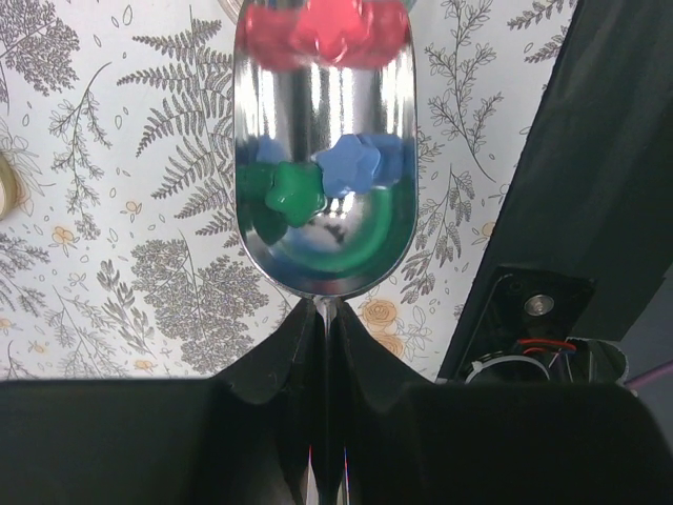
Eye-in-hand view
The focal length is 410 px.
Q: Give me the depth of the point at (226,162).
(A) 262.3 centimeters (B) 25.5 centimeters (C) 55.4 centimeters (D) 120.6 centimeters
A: B
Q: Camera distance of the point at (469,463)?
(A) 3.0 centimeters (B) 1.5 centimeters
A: A
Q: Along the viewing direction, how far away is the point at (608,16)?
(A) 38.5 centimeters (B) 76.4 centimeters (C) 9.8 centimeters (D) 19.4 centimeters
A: D
